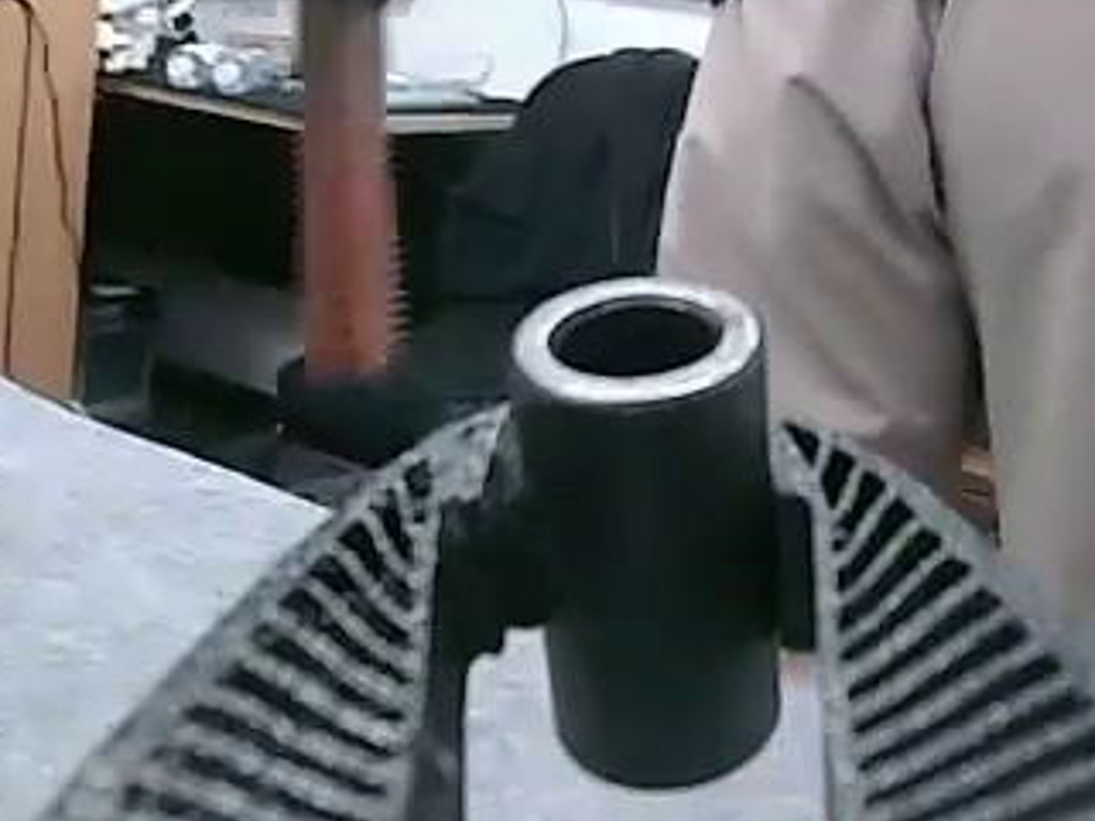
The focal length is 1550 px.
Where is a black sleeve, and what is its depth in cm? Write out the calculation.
Location: (651, 569)
Edge pixels: (518, 542), (774, 525)
Apparent span = √((774 − 518)² + (542 − 525)²) = 257 px
Real span ≈ 2.0 cm
Depth = focal length × real span ÷ apparent span = 1550 × 2.0 ÷ 257 = 12.1 cm
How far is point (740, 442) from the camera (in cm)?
11.9
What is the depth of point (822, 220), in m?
0.784
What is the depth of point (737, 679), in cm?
12.4
